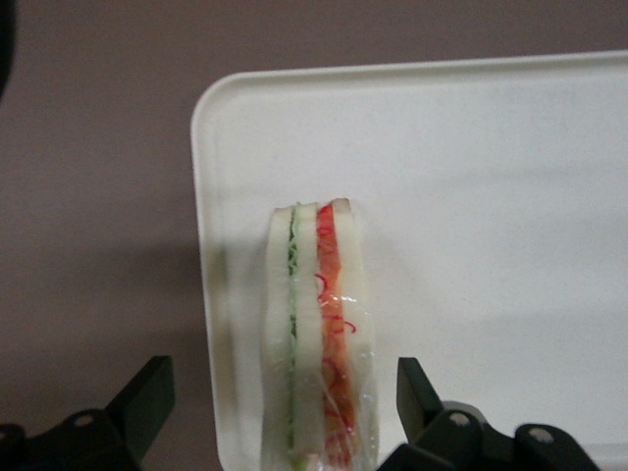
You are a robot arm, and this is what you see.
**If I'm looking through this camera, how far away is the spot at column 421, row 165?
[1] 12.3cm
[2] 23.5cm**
2

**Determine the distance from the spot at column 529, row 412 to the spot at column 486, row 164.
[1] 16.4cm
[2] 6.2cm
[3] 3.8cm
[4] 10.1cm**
1

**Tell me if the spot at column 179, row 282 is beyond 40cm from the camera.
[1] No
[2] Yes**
1

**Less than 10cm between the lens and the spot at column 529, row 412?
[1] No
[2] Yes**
1

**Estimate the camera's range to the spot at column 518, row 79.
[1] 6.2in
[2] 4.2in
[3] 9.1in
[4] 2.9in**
3

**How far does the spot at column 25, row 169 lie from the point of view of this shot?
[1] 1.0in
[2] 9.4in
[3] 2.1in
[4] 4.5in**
2

